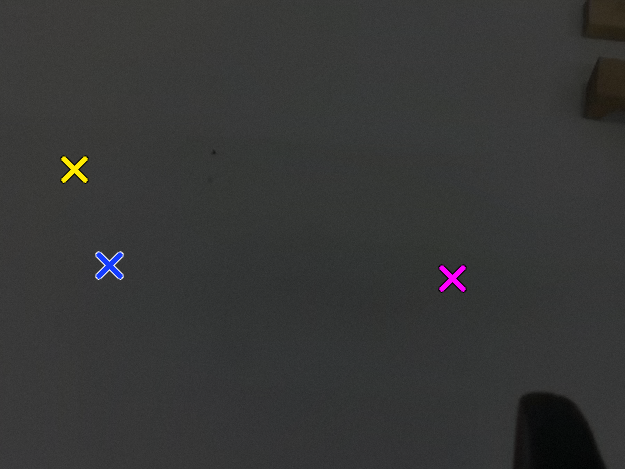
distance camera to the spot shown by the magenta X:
20.1 inches
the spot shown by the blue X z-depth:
20.7 inches
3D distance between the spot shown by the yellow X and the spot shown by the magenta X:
9.9 inches
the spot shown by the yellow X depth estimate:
22.0 inches
